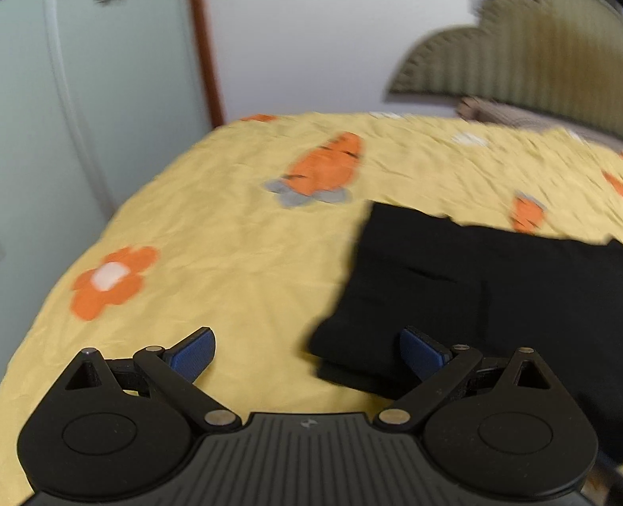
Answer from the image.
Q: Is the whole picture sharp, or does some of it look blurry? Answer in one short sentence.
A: Some of it looks blurry, including the bedding and the background.
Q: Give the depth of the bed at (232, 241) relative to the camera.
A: 25.4 centimetres from the camera.
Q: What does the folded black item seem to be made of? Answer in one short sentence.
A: It seems to be made of fabric.
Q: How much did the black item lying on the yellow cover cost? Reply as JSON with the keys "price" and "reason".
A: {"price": null, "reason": "The photo doesn't show what it cost."}
